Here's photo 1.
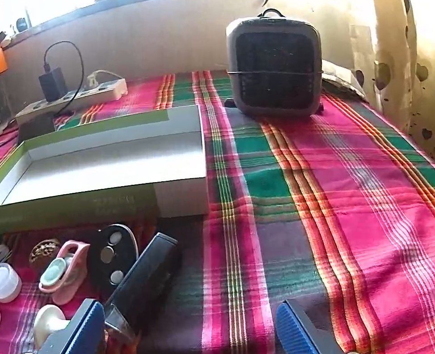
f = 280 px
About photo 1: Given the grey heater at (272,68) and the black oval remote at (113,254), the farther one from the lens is the grey heater.
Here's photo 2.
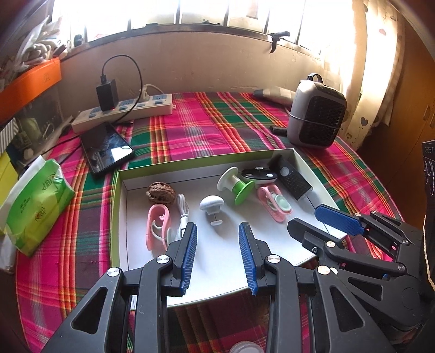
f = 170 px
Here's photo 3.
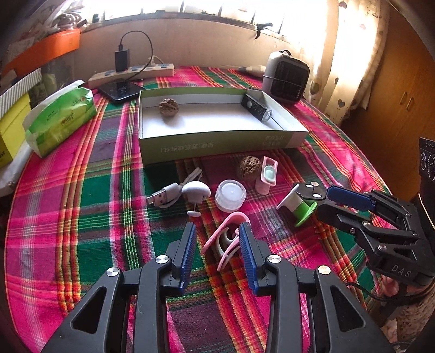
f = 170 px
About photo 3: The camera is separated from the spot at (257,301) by 109 millimeters.
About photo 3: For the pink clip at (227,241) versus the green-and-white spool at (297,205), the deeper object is the green-and-white spool.
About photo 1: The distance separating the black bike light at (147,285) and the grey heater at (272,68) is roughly 287 millimeters.
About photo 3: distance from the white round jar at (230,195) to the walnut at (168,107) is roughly 166 millimeters
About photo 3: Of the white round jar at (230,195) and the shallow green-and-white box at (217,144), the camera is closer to the white round jar.
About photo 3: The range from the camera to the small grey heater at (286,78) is 321 millimeters.
